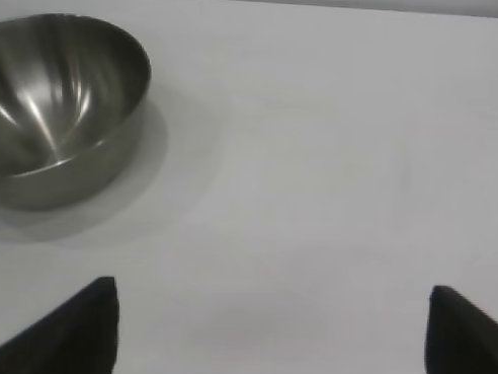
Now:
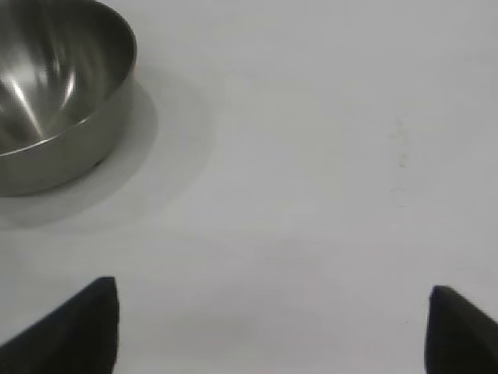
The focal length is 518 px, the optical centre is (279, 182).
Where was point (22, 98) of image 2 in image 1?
[38, 115]
